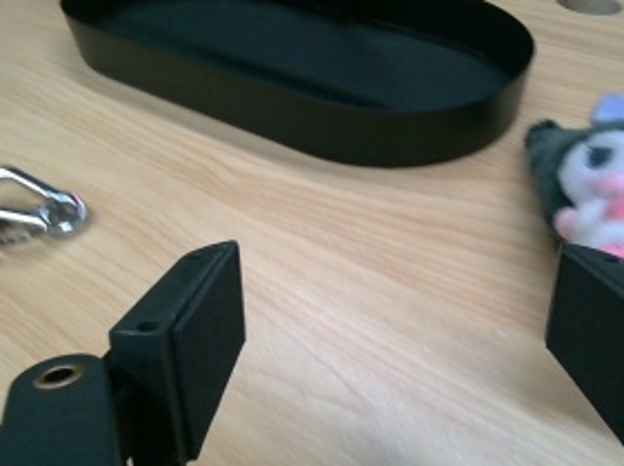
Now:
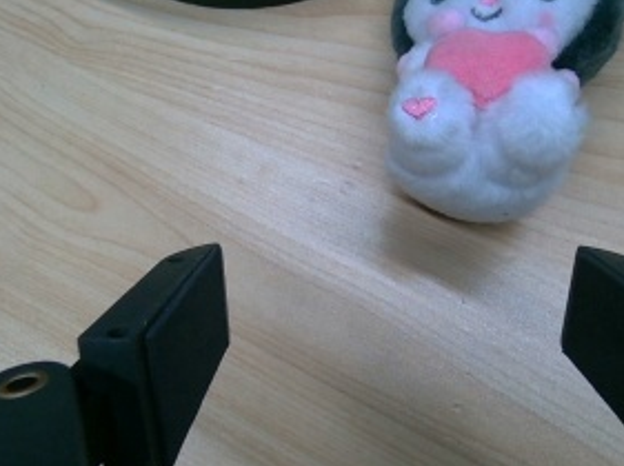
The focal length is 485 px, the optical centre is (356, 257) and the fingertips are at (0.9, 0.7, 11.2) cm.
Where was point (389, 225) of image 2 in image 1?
[537, 368]
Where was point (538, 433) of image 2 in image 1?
out of view
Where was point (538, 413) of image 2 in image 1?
out of view
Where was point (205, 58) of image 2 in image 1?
[347, 206]
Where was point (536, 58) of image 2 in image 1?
out of view
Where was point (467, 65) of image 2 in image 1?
out of view
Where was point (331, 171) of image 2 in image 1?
[481, 316]
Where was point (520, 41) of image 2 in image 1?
out of view
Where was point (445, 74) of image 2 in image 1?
out of view
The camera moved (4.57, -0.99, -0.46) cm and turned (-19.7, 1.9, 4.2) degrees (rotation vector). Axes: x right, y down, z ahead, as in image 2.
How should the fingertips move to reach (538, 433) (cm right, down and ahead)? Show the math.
Match in image 1: out of view, so can't triangulate
Depth by eye ≈ 13.4 cm
Right of the camera = (x - centre x) * depth / focal length = (538 - 356) * 13.4 / 485 = 5.0 cm
Down from the camera = (y - centre y) * depth / focal length = (433 - 257) * 13.4 / 485 = 4.9 cm
From the fingertips = (right, down, depth) - fingertips = (5.0, 4.9, 13.4) - (0.9, 0.7, 11.2) = (4.1, 4.2, 2.2) cm
Between the fingers? no
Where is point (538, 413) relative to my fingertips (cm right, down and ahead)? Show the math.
Match in image 1: out of view, so can't triangulate
Depth by eye ≈ 13.6 cm
Right of the camera = (x - centre x) * depth / focal length = (538 - 356) * 13.6 / 485 = 5.1 cm
Down from the camera = (y - centre y) * depth / focal length = (413 - 257) * 13.6 / 485 = 4.4 cm
From the fingertips = (right, down, depth) - fingertips = (5.1, 4.4, 13.6) - (0.9, 0.7, 11.2) = (4.2, 3.7, 2.4) cm
Between the fingers? no
